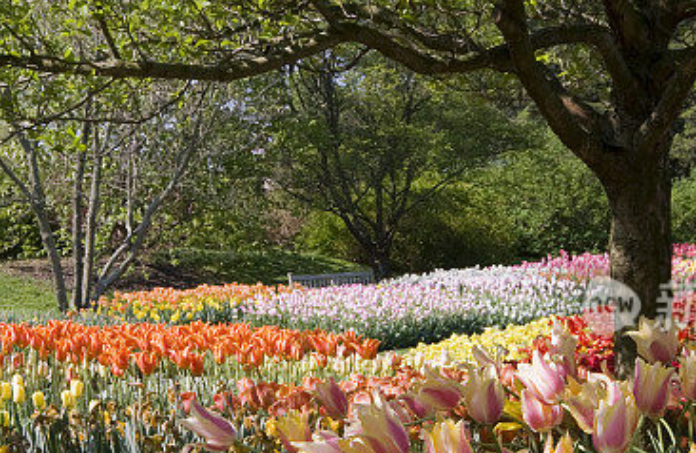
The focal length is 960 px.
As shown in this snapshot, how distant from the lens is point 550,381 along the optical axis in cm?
162

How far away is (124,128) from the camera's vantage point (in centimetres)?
1194

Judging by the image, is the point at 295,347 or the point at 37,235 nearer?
the point at 295,347

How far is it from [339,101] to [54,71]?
1686 centimetres

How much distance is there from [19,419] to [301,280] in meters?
15.3

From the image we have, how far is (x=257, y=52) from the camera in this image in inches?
166

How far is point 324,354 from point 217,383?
0.77 meters

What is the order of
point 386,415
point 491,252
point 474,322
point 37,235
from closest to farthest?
1. point 386,415
2. point 474,322
3. point 37,235
4. point 491,252

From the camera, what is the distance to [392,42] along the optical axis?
381 cm

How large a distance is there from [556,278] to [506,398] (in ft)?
42.5

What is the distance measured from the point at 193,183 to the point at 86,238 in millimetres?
3665

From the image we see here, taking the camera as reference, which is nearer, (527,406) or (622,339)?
(527,406)

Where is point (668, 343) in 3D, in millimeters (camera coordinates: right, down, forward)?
(644, 241, 2018)

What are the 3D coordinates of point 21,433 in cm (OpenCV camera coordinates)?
(-93, 58, 262)

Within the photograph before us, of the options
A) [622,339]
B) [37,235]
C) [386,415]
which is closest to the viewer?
[386,415]

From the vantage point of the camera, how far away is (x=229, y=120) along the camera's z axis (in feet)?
48.0

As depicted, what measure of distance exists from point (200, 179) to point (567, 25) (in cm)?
1175

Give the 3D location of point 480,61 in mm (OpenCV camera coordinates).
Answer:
(511, -641, 3944)

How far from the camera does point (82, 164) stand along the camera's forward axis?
11.7 metres

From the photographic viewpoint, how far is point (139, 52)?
13.3ft

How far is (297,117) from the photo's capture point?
19020mm

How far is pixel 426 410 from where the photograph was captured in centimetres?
175
